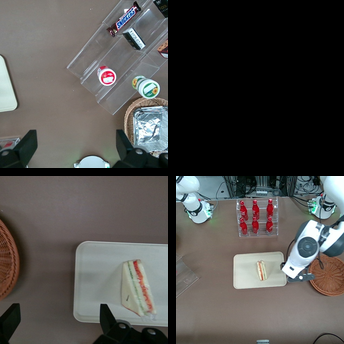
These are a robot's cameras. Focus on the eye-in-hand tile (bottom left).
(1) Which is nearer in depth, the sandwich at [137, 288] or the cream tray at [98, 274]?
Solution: The sandwich is nearer the lens.
